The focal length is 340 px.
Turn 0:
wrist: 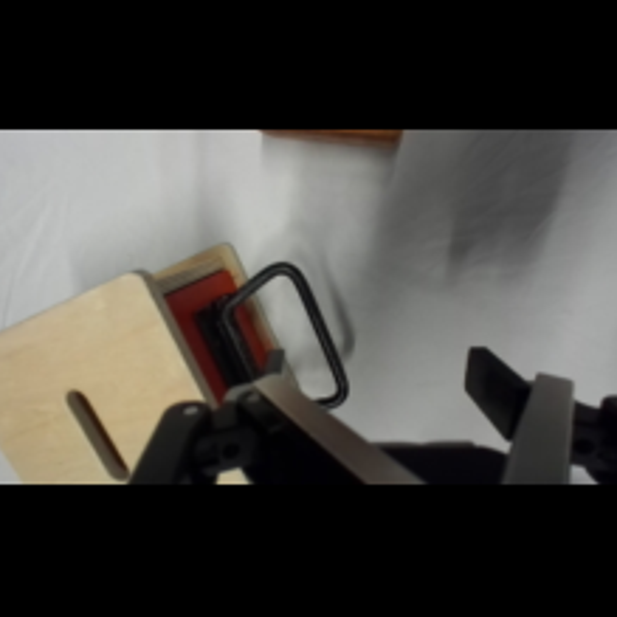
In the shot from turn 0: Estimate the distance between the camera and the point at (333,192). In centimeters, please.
23.4 cm.

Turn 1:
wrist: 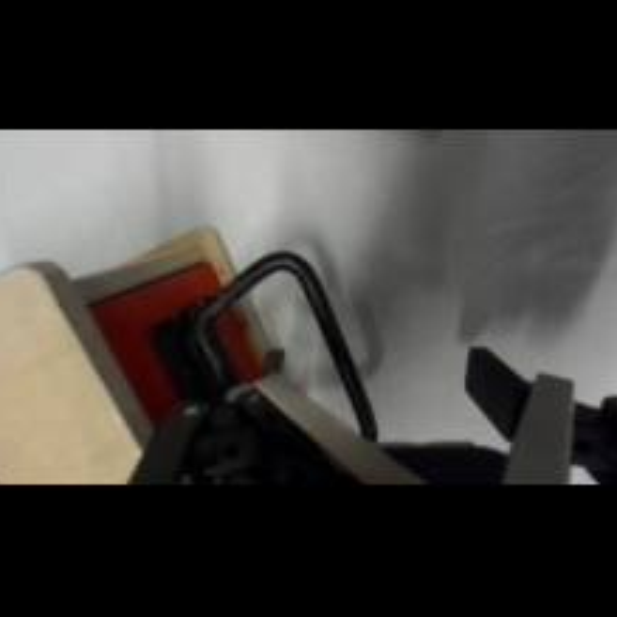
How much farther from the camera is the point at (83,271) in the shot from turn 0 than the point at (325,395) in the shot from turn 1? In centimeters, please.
8.7 cm.

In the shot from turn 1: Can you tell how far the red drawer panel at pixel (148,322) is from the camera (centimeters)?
13.6 cm.

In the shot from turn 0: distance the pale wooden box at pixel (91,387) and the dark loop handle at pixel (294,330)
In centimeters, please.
13.8 cm.

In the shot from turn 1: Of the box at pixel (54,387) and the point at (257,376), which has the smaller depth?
The box at pixel (54,387).

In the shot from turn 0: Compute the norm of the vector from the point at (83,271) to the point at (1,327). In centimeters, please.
12.3 cm.

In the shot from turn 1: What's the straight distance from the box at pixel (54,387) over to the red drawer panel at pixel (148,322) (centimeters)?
4.0 cm.

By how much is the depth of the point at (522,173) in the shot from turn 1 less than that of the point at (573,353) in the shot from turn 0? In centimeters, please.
7.9 cm.

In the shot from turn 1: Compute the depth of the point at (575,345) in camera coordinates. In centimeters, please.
16.8 cm.

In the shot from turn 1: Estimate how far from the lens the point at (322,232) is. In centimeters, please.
17.9 cm.

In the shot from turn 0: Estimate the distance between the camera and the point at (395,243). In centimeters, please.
23.5 cm.

